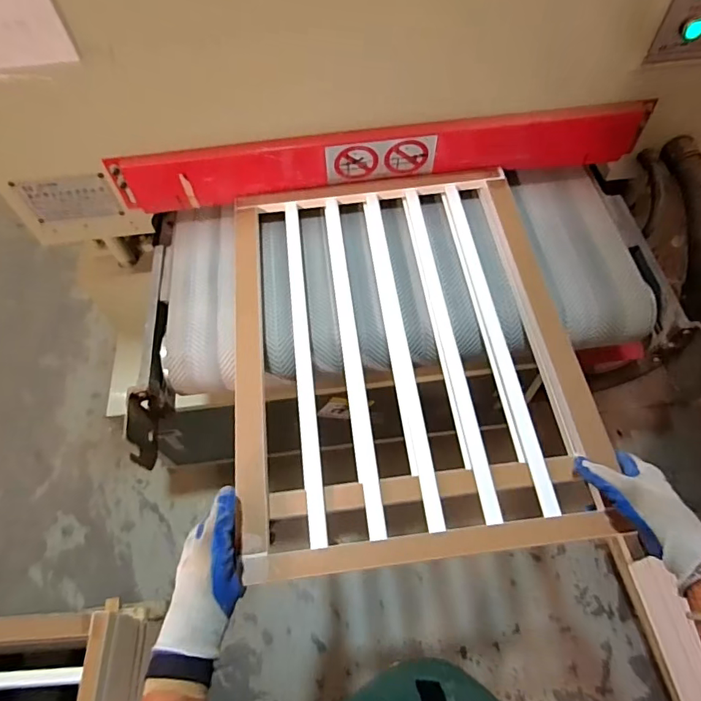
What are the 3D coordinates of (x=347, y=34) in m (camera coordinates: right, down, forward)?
(-0.004, -0.455, 0.694)

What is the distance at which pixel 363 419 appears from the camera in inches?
25.48

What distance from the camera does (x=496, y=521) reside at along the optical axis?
0.57 m

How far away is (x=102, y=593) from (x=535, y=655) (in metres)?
1.29

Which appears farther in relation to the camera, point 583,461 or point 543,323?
point 543,323

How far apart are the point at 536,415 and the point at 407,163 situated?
46.3cm

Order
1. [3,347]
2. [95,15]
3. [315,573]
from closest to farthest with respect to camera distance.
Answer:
[315,573]
[95,15]
[3,347]

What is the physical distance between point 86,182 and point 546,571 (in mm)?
1521

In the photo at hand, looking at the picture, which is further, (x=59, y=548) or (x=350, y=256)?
(x=59, y=548)

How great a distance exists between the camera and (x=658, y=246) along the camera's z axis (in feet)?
3.34

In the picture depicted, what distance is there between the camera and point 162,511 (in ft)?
5.16

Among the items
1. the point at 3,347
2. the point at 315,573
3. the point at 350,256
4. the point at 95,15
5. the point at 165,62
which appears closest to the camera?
the point at 315,573

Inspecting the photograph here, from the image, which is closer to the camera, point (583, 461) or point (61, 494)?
point (583, 461)

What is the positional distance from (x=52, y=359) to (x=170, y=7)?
1828mm

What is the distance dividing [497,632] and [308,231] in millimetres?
1221

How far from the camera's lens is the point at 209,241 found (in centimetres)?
85.5

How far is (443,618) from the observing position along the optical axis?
1371 mm

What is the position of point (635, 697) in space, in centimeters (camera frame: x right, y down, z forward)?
(75.0, 91.3, 127.0)

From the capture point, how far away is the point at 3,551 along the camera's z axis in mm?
1605

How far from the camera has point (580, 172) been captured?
2.952 ft

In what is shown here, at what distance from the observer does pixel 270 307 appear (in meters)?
0.78

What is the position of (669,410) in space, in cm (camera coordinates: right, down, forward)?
(112.9, 21.4, 170.6)

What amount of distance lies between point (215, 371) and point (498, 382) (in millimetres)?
428
